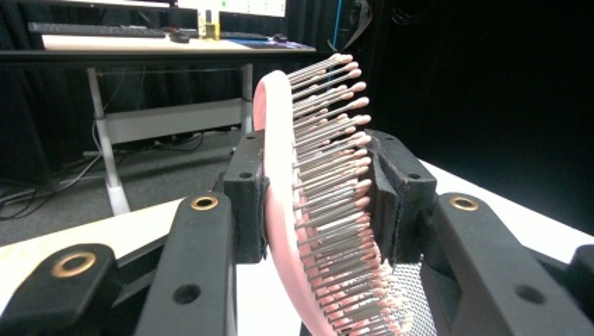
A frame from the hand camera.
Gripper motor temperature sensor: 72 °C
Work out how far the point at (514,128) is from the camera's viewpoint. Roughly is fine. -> 1047 millimeters
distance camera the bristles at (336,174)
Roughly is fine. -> 97 millimeters
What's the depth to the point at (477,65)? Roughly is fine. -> 1104 millimeters
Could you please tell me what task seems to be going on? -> Gripping and holding a hairbrush
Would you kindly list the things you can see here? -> I can see a pink hairbrush, black gripper fingers, a desk with a keyboard and a screen on it, some cables and dark curtains.
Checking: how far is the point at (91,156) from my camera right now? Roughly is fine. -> 1721 millimeters
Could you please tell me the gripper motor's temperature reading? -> The gripper motor's temperature reading is 72 °C.
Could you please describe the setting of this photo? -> It is an indoor workspace with dark curtains, a grey floor and a pale work surface in the foreground.
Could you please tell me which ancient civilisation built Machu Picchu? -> Machu Picchu was built by the Inca civilisation, though it dates from the 15th century rather than ancient times.
